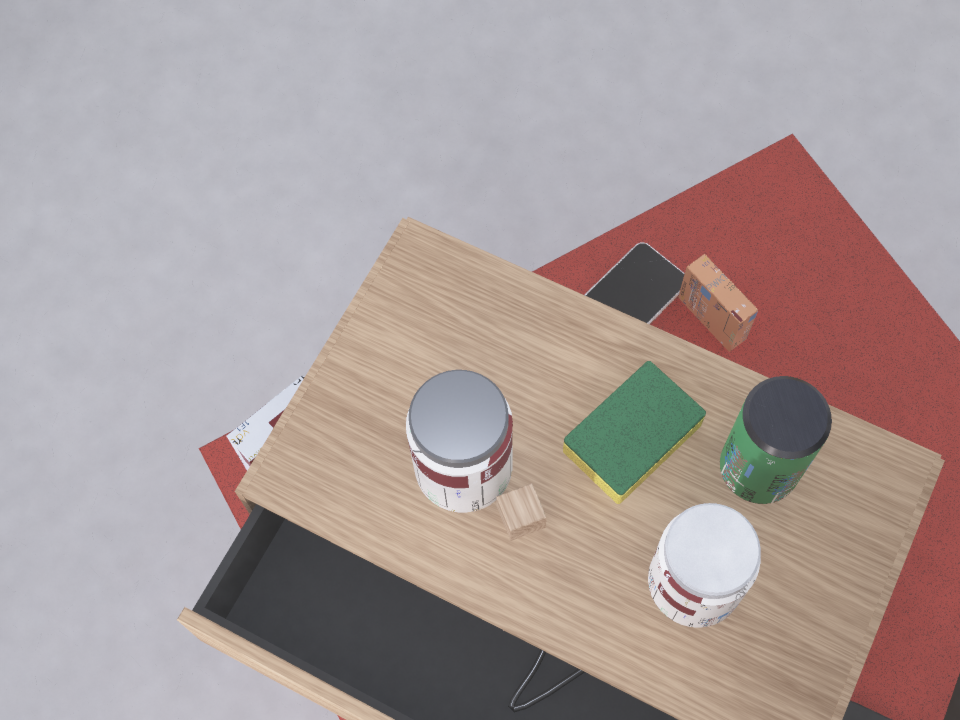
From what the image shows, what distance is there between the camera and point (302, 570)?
3.727 feet

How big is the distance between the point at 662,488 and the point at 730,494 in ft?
0.183

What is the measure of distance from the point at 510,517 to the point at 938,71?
64.99 inches

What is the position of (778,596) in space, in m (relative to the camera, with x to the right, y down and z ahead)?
(0.238, 0.188, 1.022)

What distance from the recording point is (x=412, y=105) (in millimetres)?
2306

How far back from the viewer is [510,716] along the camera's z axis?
1083 mm

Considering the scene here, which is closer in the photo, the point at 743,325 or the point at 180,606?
the point at 743,325

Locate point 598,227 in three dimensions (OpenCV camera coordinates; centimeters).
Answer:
(20.3, -22.7, 219.9)

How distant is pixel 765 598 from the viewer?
1021 millimetres

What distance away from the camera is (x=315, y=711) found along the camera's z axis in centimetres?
188.9

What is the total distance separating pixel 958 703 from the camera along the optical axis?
3.702 ft

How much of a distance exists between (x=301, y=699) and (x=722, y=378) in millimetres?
1047

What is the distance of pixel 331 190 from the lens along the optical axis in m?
2.239

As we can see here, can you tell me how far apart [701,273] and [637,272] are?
3.92 inches

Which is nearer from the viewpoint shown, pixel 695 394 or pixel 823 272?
pixel 695 394

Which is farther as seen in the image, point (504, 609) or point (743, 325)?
point (743, 325)

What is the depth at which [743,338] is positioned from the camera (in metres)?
1.431
